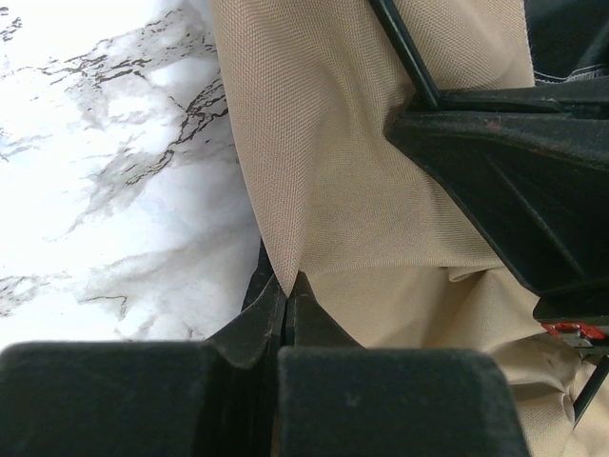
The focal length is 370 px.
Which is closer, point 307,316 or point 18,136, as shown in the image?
point 307,316

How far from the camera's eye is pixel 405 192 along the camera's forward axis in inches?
6.26

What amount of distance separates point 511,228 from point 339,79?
80 millimetres

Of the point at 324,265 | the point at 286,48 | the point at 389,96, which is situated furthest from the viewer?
the point at 324,265

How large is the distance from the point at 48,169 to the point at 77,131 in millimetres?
17

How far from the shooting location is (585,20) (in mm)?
181

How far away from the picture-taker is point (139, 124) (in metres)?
0.13

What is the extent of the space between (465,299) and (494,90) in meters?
0.14

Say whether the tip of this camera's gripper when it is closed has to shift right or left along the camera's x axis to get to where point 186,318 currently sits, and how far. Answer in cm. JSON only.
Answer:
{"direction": "left", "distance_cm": 5.0}

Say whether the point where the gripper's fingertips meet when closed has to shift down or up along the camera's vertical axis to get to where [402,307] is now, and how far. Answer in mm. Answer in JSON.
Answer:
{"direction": "down", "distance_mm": 27}

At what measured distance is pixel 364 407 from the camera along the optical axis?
0.03 metres

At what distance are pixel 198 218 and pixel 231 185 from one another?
2.0 centimetres

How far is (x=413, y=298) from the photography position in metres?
0.23

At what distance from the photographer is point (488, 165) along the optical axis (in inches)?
4.64

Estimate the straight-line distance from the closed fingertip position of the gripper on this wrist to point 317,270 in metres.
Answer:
0.03

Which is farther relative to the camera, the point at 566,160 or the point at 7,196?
the point at 7,196

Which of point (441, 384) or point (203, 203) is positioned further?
point (203, 203)

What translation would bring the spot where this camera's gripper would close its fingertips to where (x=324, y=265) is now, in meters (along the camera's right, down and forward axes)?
(0.015, -0.004, 0.024)

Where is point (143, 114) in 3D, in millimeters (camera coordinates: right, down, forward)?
(-59, -43, 133)

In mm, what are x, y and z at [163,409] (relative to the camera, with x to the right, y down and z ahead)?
(-12, 15, 32)

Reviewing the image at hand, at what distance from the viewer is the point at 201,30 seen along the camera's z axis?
0.425ft

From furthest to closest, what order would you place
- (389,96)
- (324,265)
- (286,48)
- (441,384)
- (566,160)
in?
(324,265) → (389,96) → (286,48) → (566,160) → (441,384)

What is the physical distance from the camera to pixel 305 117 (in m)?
0.12

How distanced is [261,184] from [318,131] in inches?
1.10

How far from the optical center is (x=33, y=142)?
0.12 metres

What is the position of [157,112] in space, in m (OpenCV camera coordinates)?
(-0.054, -0.044, 0.135)

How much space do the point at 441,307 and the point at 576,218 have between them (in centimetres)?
13.4
